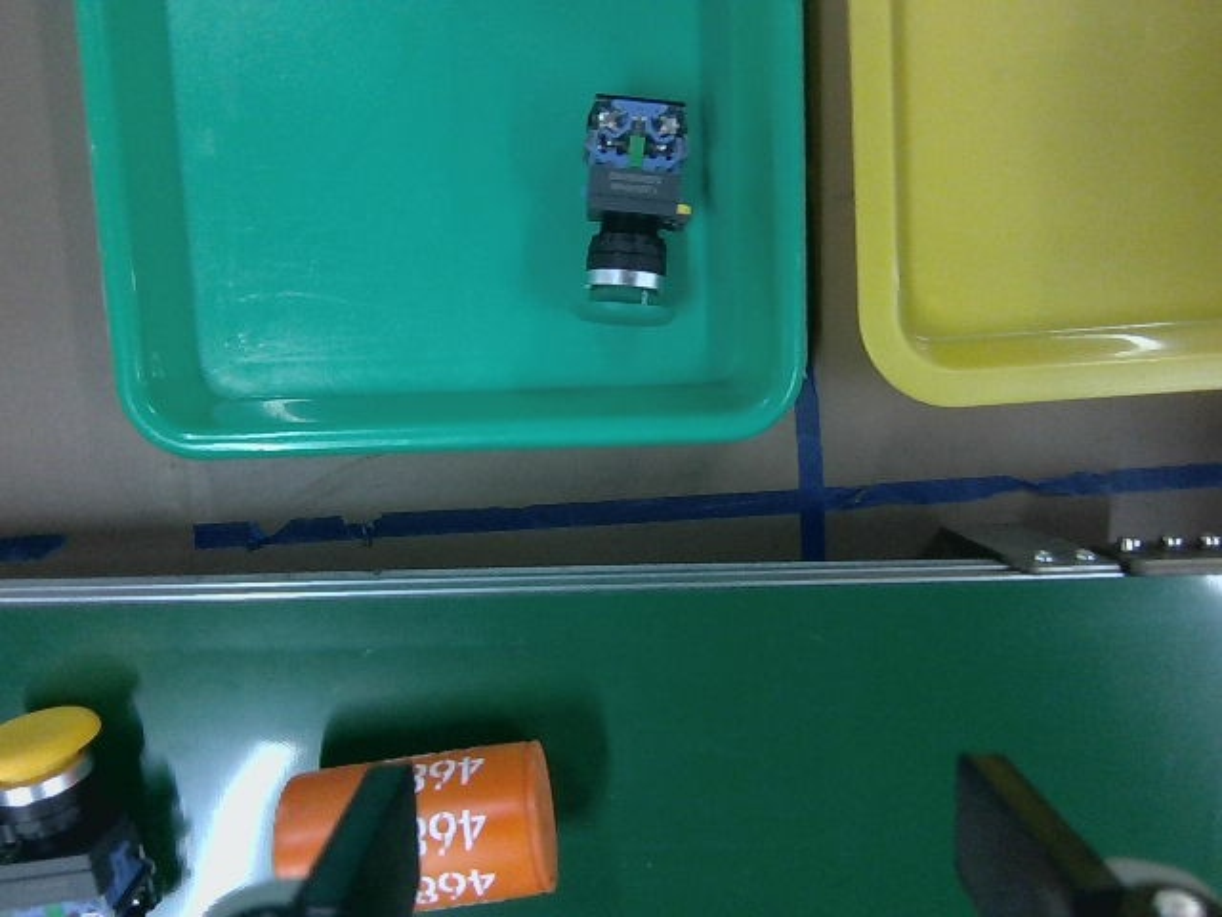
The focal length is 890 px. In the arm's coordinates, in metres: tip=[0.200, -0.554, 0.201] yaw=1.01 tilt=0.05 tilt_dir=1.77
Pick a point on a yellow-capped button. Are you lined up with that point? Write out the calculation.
Yellow-capped button: pixel (44, 740)
Going straight down, the gripper lands at: (638, 601)
Error right in the image ≈ -0.187 m
Error up in the image ≈ -0.035 m
Image right, in the arm's axes = (cos(yaw), sin(yaw)) = (cos(1.01), sin(1.01)) = (0.532, 0.847)
Image up, in the arm's axes = (-sin(yaw), cos(yaw)) = (-0.847, 0.532)
Move = error right × image right + error up × image up = -0.187 × (0.532, 0.847) + (-0.035) × (-0.847, 0.532) = (-0.070, -0.177) m
Goal = tip + move = (0.200, -0.554) + (-0.070, -0.177) = (0.130, -0.731) m
Distance to move = √((-0.070)² + (-0.177)²) = 0.190 m
Lined up (within 0.02 m)? 0.190 ≥ 0.02, so no
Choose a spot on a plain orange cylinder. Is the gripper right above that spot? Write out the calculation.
Plain orange cylinder: pixel (485, 820)
Going straight down, the gripper lands at: (638, 601)
Error right in the image ≈ -0.049 m
Error up in the image ≈ -0.058 m
Image right, in the arm's axes = (cos(yaw), sin(yaw)) = (cos(1.01), sin(1.01)) = (0.532, 0.847)
Image up, in the arm's axes = (-sin(yaw), cos(yaw)) = (-0.847, 0.532)
Move = error right × image right + error up × image up = -0.049 × (0.532, 0.847) + (-0.058) × (-0.847, 0.532) = (0.023, -0.072) m
Goal = tip + move = (0.200, -0.554) + (0.023, -0.072) = (0.223, -0.626) m
Distance to move = √(0.023² + (-0.072)²) = 0.076 m
Lined up (within 0.02 m)? 0.076 ≥ 0.02, so no
